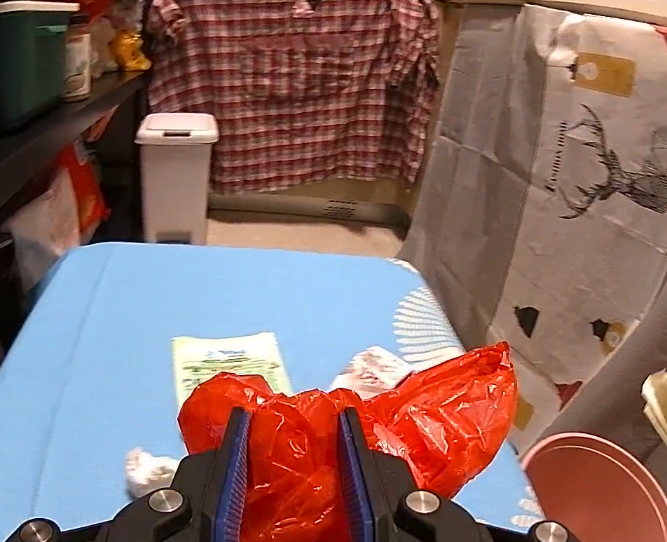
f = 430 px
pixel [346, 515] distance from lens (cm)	9
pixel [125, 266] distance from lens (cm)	47
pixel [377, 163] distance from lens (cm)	132
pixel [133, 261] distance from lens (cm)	48
